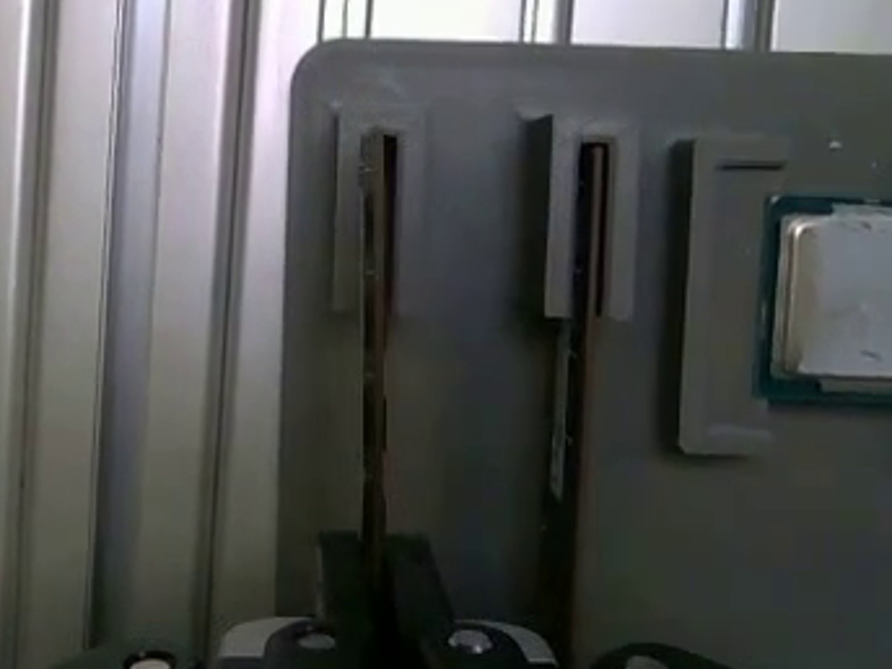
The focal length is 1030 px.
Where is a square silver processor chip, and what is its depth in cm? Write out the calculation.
Location: (869, 276)
Opposite edges: (860, 384), (872, 208)
Size in the image = sqrt((872 - 860)**2 + (384 - 208)**2) = 176 px
Real size ~ 3.2 cm
Depth = focal length * real size / size in the image = 1030 * 3.2 / 176 = 18.7 cm
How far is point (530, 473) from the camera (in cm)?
19.7
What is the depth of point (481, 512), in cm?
19.7
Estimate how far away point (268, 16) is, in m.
0.200
